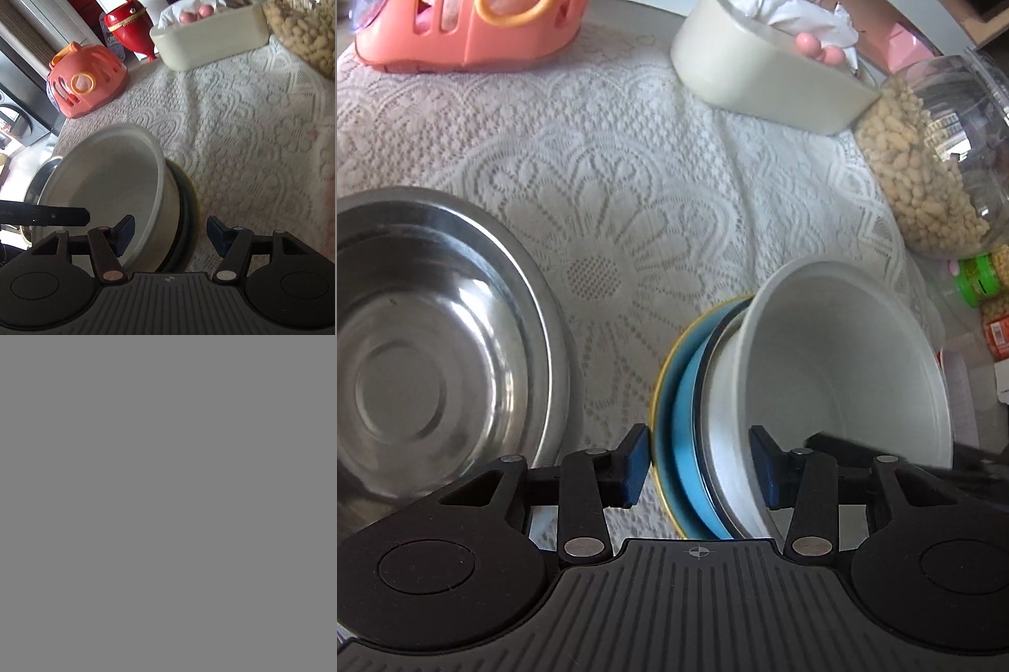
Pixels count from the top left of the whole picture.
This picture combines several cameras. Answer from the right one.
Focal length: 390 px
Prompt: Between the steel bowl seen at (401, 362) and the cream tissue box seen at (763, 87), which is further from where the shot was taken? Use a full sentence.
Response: Of the cream tissue box seen at (763, 87) and the steel bowl seen at (401, 362), the one with the larger depth is the cream tissue box.

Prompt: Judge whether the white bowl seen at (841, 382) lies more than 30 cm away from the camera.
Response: no

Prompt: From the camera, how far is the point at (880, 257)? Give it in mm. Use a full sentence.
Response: The depth of the point at (880, 257) is 386 mm.

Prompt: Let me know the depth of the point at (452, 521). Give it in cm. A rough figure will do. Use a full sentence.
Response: The range from the camera to the point at (452, 521) is 6 cm.

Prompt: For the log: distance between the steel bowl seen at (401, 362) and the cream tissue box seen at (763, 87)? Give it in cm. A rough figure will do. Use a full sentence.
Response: From the steel bowl seen at (401, 362) to the cream tissue box seen at (763, 87) it is 38 cm.

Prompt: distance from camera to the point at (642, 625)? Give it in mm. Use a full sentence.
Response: The distance between the lens and the point at (642, 625) is 43 mm.

